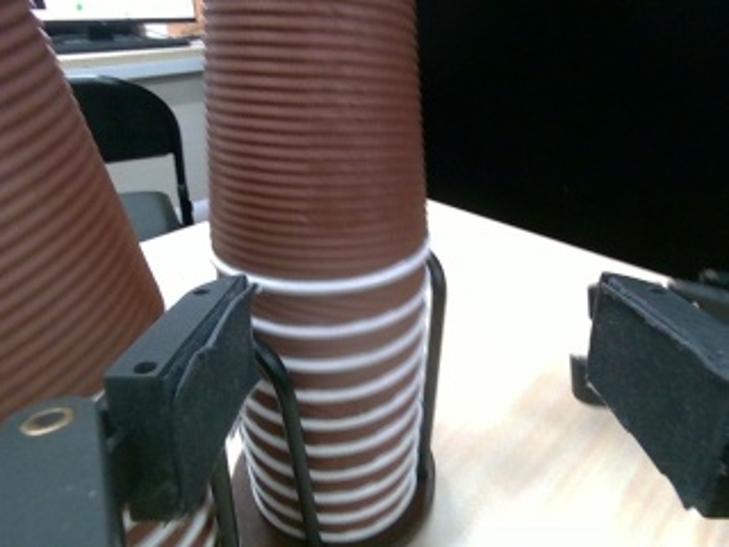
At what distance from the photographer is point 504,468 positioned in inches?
10.87

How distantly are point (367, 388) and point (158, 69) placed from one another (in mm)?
1572

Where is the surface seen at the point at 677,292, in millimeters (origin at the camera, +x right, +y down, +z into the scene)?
(174, 11, 269)

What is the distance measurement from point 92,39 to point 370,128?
1890 mm

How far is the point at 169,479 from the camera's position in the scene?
70 millimetres

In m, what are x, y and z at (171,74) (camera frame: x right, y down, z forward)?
(-0.586, -0.608, 1.512)

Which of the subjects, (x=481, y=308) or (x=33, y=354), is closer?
(x=33, y=354)

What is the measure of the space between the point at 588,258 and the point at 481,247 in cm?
10.6

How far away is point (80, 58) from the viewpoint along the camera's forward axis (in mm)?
1375

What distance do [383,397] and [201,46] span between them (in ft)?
5.472

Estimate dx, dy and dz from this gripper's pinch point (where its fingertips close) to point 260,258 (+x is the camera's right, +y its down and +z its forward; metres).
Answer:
(-0.047, -0.013, 0.054)

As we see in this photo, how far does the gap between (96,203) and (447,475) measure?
0.227 metres

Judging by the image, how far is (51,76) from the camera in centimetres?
11.5

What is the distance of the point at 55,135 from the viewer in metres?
0.114

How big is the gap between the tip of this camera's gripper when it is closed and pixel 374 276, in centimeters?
5.8

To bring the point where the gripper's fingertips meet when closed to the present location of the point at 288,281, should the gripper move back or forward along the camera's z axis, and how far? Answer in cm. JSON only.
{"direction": "forward", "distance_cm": 5.3}

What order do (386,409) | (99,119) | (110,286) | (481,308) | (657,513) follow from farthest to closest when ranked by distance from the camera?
(99,119) > (481,308) > (657,513) > (386,409) > (110,286)

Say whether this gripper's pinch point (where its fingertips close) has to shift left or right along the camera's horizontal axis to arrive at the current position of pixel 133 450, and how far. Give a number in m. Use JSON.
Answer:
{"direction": "left", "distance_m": 0.044}

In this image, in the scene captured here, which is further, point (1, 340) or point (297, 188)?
point (297, 188)

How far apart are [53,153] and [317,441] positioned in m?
0.135

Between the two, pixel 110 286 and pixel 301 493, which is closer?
pixel 110 286

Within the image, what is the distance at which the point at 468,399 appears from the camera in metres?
0.323

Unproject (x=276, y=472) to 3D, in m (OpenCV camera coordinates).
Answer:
(-0.037, 0.085, 0.211)

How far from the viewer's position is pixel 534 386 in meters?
0.334

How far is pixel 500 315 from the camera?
40.7cm

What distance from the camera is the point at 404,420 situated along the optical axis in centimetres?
21.3

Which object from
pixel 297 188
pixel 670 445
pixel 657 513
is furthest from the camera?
pixel 657 513
